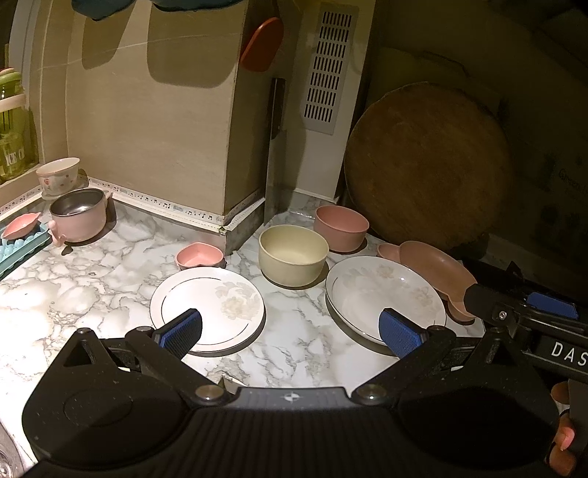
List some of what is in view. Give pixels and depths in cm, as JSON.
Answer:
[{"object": "marble counter", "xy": [92, 279], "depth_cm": 36.0}]

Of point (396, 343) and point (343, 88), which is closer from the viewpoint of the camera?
point (396, 343)

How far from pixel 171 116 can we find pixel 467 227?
62.9 cm

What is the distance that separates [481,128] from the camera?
0.415m

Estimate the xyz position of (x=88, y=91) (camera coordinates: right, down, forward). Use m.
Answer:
(-0.428, -0.323, 0.396)

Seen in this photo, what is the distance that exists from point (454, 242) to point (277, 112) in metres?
0.476

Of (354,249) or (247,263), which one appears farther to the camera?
(354,249)

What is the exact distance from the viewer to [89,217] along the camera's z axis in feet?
1.331

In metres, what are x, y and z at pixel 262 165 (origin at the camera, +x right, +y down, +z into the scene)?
(-0.056, -0.159, 0.538)

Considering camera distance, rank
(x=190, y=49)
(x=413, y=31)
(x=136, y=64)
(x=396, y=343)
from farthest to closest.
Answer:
(x=413, y=31) > (x=136, y=64) > (x=190, y=49) > (x=396, y=343)

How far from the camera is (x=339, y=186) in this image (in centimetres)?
62.2

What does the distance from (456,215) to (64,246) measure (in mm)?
818

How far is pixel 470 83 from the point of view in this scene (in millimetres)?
466

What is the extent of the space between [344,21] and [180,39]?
0.335m

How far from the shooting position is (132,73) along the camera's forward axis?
354mm

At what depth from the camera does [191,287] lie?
38.6 cm

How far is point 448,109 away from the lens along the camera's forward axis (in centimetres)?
42.4

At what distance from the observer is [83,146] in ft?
1.545
